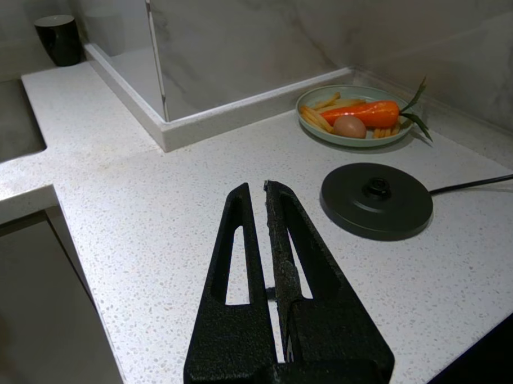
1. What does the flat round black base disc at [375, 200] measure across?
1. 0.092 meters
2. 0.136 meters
2. 0.136 meters
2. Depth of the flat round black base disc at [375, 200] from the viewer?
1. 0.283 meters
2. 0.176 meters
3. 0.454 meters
3. 0.454 meters
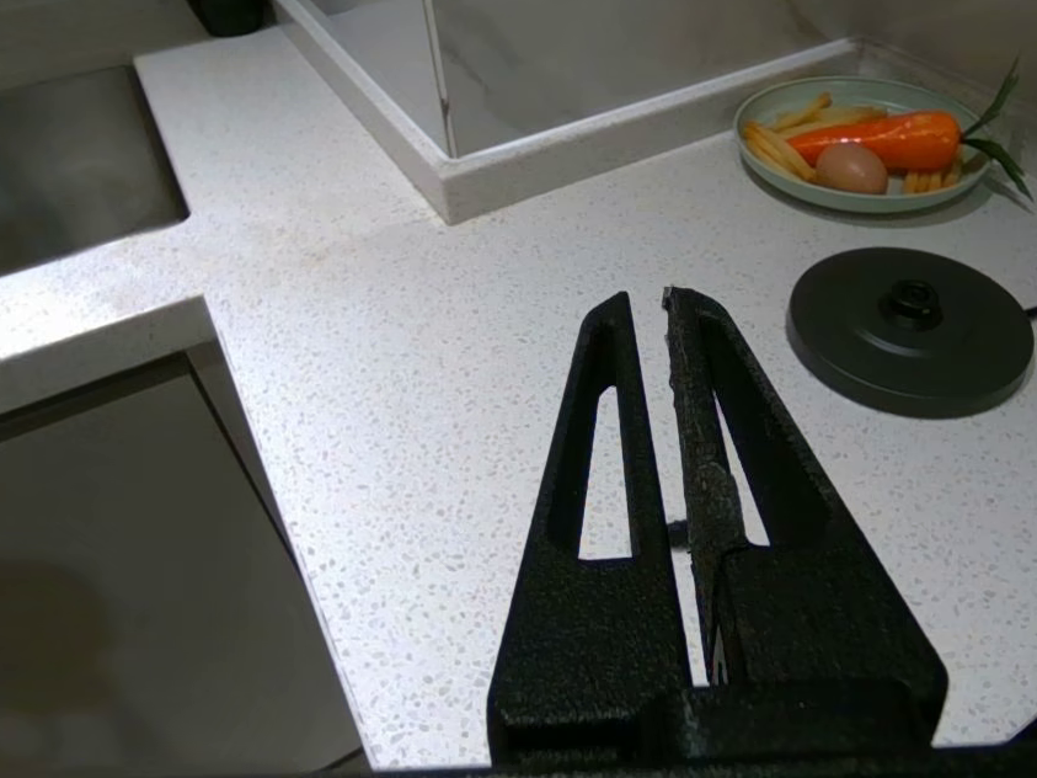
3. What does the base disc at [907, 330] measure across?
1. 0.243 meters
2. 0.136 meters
2. 0.136 meters
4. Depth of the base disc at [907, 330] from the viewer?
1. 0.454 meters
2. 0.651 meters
1. 0.454 meters
